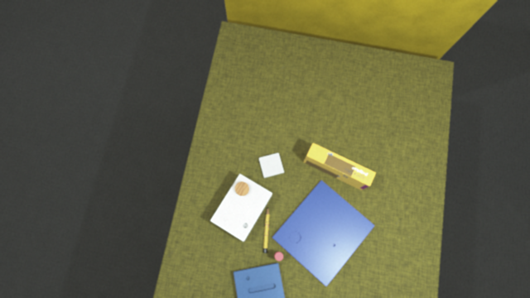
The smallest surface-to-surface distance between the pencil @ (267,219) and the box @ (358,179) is 0.16 m.
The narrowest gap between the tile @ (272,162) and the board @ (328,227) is 0.09 m.
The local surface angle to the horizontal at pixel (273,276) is 0 degrees.
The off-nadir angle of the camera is 14 degrees.
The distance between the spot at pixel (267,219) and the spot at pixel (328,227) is 0.17 m.
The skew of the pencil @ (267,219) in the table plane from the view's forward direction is 1 degree.
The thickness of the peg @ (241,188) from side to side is 0.04 m.
